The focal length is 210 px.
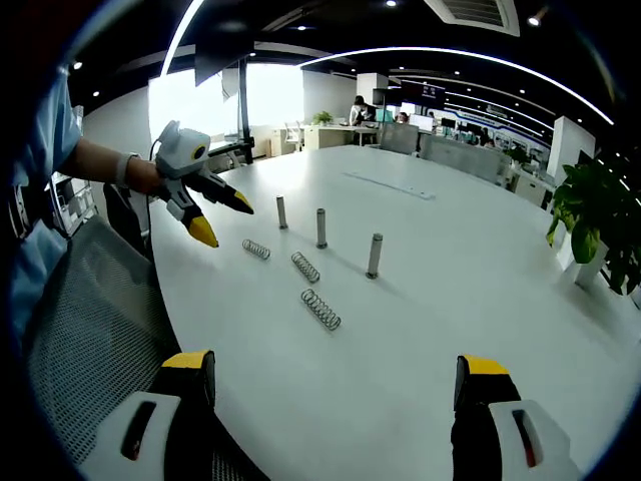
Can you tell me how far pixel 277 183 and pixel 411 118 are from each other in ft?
9.266

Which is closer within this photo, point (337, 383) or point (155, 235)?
point (337, 383)

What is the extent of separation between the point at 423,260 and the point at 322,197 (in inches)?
10.86

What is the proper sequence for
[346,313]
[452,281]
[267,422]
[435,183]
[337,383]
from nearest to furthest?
[267,422]
[337,383]
[346,313]
[452,281]
[435,183]

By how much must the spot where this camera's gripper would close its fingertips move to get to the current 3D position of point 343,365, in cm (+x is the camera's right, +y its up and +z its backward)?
(0.8, -3.7, -4.7)

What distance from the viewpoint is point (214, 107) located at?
2.656 meters

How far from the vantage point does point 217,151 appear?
79.3 cm

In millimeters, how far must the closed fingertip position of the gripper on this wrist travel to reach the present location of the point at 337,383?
58

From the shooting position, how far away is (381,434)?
118mm

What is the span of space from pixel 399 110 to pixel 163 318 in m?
4.187

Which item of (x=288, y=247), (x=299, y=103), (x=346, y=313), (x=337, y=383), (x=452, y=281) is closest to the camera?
(x=337, y=383)

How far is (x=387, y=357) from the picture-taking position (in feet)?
0.582

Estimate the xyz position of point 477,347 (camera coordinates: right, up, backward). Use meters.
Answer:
(0.159, -0.100, -0.173)

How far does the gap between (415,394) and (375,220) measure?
11.97 inches

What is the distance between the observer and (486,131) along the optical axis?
12.120 feet

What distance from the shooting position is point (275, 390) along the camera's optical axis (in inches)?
5.92

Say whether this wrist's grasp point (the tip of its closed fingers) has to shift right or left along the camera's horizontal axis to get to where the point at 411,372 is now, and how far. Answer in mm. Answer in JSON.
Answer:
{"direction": "right", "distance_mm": 70}

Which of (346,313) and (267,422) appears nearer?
(267,422)

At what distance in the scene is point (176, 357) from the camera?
0.249 feet

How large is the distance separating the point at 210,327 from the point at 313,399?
13.5cm

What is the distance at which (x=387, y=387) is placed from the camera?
15.3 cm

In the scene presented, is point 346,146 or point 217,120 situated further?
point 217,120

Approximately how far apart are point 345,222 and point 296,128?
458.8 centimetres

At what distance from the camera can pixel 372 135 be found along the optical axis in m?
3.728

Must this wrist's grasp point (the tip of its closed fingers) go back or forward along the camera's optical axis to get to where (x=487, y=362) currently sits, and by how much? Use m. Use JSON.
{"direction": "back", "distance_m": 0.052}

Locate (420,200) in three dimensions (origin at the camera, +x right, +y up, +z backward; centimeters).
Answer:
(22.3, 13.3, -47.8)

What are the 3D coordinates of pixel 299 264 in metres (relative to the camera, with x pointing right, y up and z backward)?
(-0.039, -0.012, -0.275)
